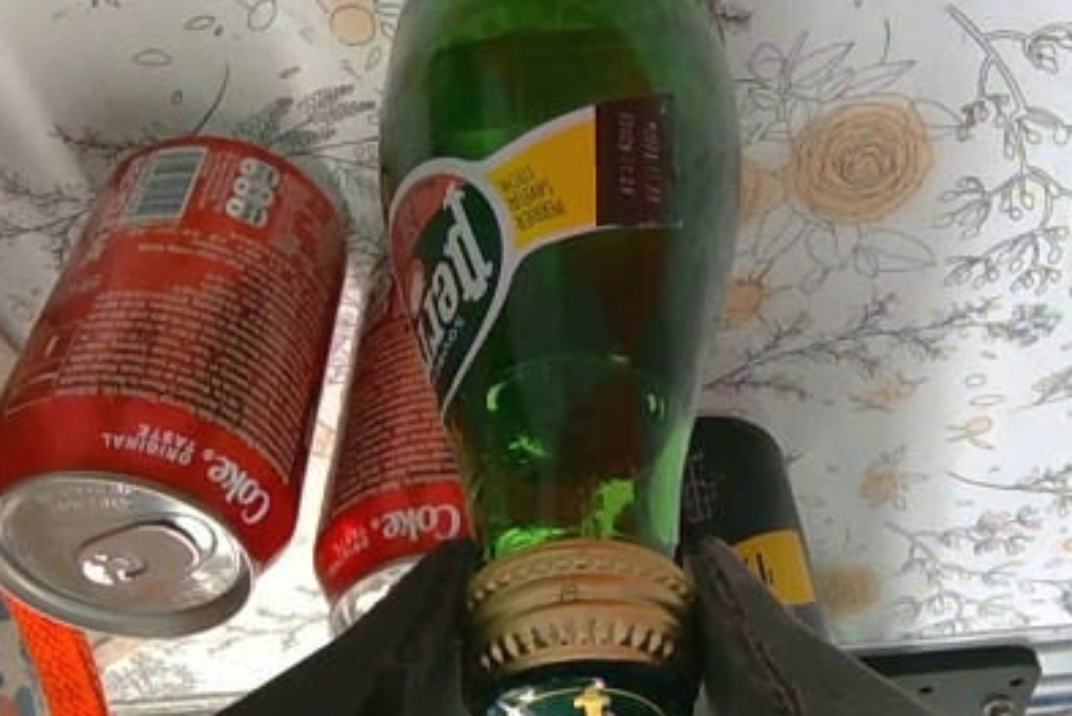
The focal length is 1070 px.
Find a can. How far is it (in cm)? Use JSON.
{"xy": [142, 450], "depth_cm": 20.2}
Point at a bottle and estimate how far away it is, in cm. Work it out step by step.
Position in the image: (559, 112)
Edge pixels: (414, 318), (714, 318)
Apparent span = 714 - 414 = 300 px
Real span ~ 4.6 cm
Distance = focal length * real span / apparent span = 1070 * 4.6 / 300 = 16.4 cm
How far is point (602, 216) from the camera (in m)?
0.16
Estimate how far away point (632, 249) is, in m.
0.16
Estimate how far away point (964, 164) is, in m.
0.29
